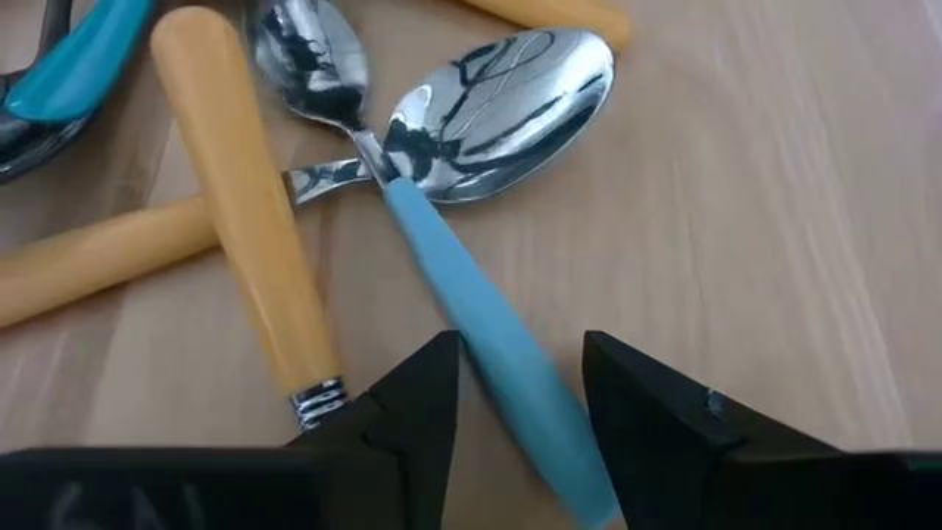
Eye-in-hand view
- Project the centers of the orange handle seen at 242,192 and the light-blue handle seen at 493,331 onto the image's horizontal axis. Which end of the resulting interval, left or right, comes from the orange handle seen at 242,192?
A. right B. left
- B.
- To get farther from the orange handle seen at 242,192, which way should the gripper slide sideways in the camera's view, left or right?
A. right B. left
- A.
